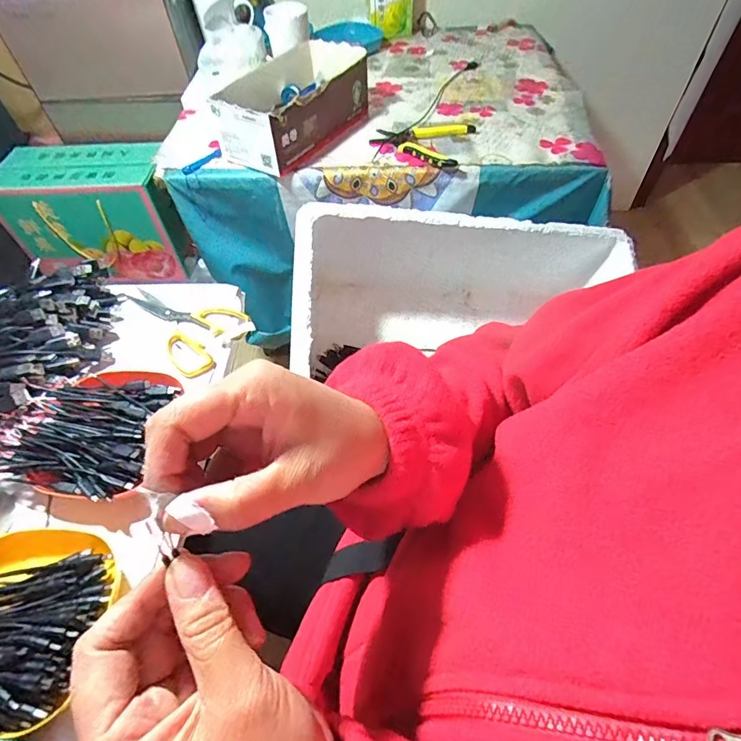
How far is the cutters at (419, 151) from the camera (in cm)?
74.8
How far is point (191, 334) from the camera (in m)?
0.552
